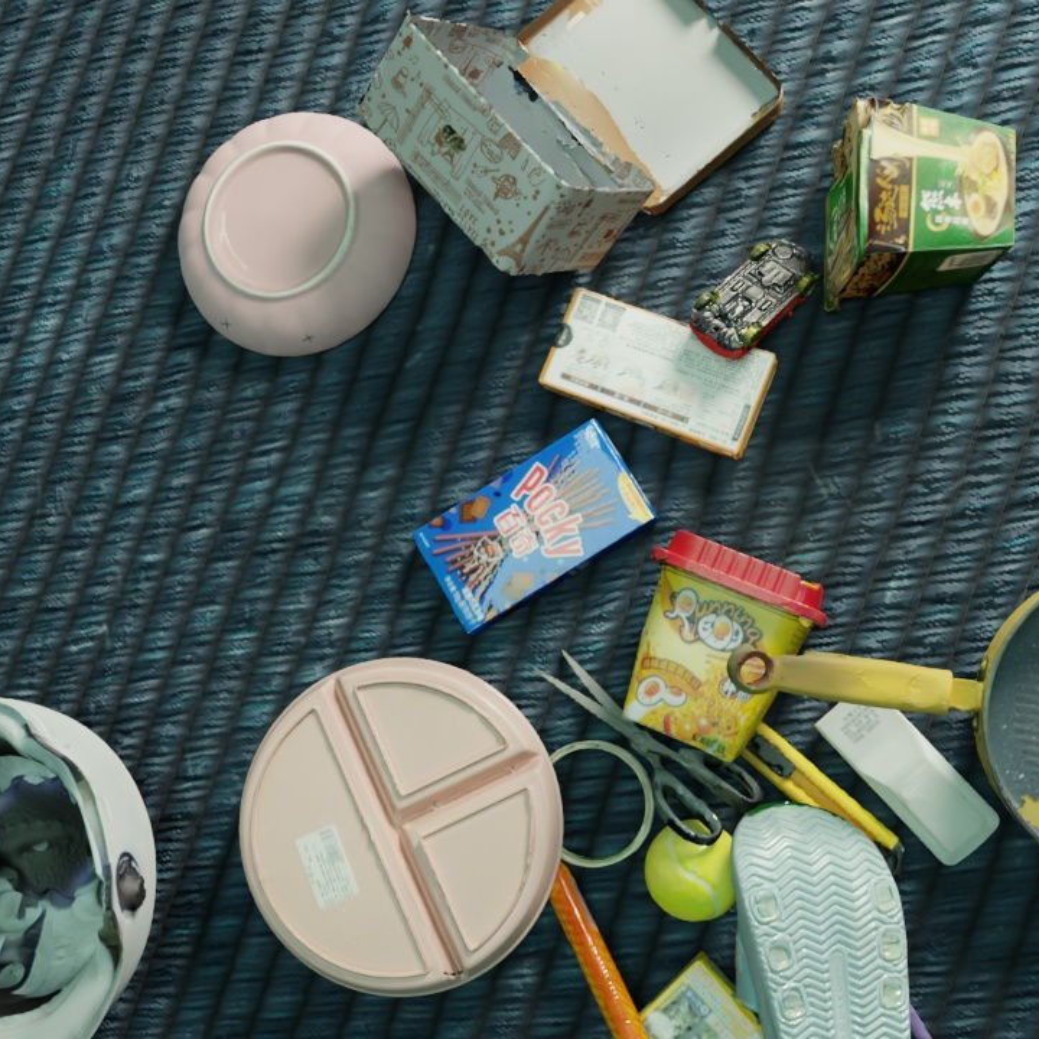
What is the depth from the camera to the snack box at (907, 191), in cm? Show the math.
Edges: (867, 97), (867, 297)
Real size across the view ≈ 13.2 cm
Size in pixels = 297 - 97 = 200 px
Focal length ≈ 1320 px
Distance from the camera = focal length * real size / size in pixels = 1320 * 13.2 / 200 = 87.1 cm
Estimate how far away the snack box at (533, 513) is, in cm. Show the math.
Edges: (438, 584), (626, 466)
Real size across the view ≈ 15.7 cm
Size in pixels = sqrt((626 - 438)^2 + (584 - 466)^2) = 222 px
Distance from the camera = focal length * real size / size in pixels = 1320 * 15.7 / 222 = 93.4 cm
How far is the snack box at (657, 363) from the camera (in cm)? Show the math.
Edges: (558, 332), (761, 406)
Real size across the view ≈ 15.2 cm
Size in pixels = sqrt((761 - 558)^2 + (406 - 332)^2) = 216 px
Distance from the camera = focal length * real size / size in pixels = 1320 * 15.2 / 216 = 92.9 cm
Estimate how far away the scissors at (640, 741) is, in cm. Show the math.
Edges: (541, 675), (750, 810)
Real size across the view ≈ 16.6 cm
Size in pixels = sqrt((750 - 541)^2 + (810 - 675)^2) = 249 px
Distance from the camera = focal length * real size / size in pixels = 1320 * 16.6 / 249 = 88.0 cm
